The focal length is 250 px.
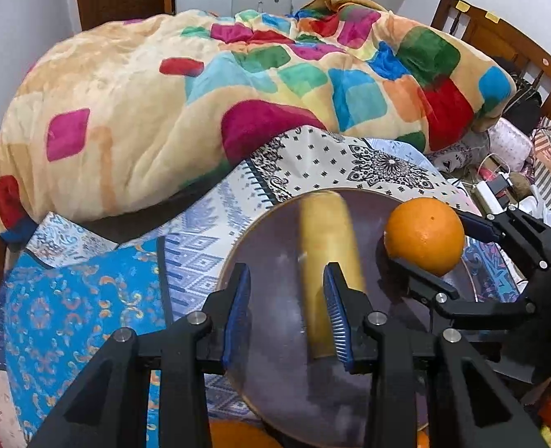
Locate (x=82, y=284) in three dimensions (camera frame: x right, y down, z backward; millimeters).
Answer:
(-158, 52, -159)

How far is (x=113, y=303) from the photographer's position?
15.8 cm

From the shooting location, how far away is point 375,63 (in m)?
0.51

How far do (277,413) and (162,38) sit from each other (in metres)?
0.72

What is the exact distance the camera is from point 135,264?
178mm

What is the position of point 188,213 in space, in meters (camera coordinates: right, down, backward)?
(-0.116, -0.013, -0.324)

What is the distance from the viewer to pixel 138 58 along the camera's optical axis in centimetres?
39.6

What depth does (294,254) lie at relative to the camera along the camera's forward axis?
181 millimetres

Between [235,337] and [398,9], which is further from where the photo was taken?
[398,9]

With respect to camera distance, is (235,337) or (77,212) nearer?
(235,337)

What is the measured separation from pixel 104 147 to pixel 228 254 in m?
0.27

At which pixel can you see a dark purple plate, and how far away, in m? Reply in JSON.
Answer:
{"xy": [287, 406], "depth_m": 0.121}

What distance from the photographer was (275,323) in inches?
6.13

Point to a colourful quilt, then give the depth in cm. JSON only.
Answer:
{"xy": [204, 84], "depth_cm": 31.0}

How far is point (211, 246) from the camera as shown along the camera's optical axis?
0.19 metres

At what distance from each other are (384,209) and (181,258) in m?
0.17

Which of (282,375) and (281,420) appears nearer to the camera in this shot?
(281,420)

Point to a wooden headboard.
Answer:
(496, 36)

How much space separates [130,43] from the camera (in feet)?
1.43

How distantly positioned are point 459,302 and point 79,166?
0.45 meters
